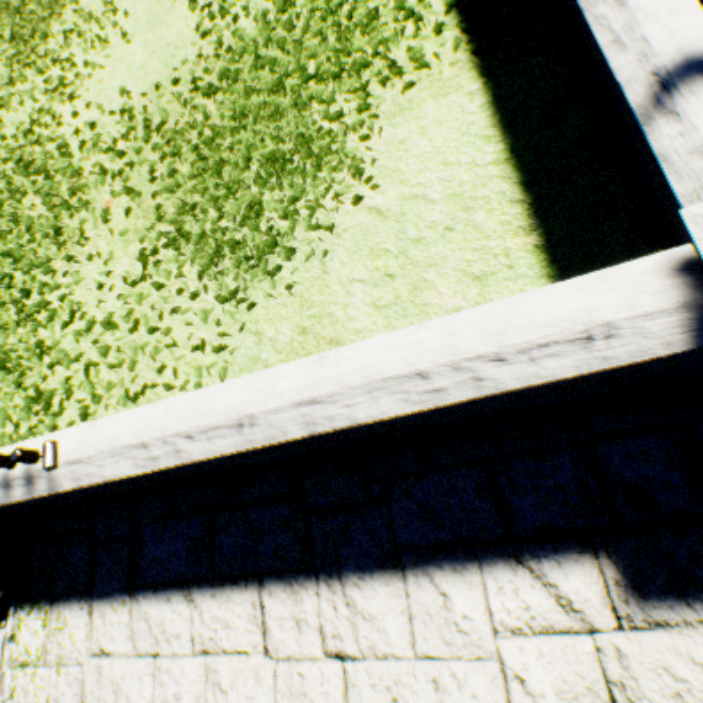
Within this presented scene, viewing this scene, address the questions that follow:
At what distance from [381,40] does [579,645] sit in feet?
12.6

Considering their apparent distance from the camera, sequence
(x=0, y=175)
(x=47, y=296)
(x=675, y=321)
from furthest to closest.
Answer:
(x=0, y=175)
(x=47, y=296)
(x=675, y=321)

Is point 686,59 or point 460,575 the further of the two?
point 460,575

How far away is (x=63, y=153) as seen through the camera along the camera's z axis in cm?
581

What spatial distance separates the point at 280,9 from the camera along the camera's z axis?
4745mm

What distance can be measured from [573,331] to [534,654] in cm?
149

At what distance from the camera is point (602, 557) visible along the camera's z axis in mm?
2747

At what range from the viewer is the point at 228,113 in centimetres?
457

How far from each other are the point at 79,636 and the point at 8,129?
21.2ft

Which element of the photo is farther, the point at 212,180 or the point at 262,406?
the point at 212,180

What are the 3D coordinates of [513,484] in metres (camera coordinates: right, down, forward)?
(0.74, 0.60, 2.96)

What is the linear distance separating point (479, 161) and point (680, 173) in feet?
4.87

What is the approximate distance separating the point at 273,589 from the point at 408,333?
5.88 feet

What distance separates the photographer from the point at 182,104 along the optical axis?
502 cm

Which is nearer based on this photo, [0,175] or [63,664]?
[63,664]

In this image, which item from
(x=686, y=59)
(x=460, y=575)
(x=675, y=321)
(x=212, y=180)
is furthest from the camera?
(x=212, y=180)

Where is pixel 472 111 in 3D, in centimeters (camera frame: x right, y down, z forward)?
(76, -156, 360)

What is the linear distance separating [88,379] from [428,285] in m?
2.91

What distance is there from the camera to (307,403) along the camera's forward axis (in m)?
2.59

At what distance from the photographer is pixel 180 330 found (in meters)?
4.28

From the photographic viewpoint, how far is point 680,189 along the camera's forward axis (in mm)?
2168

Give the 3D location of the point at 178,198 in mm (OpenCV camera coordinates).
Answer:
(-1498, -1332, 4623)

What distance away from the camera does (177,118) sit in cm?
507
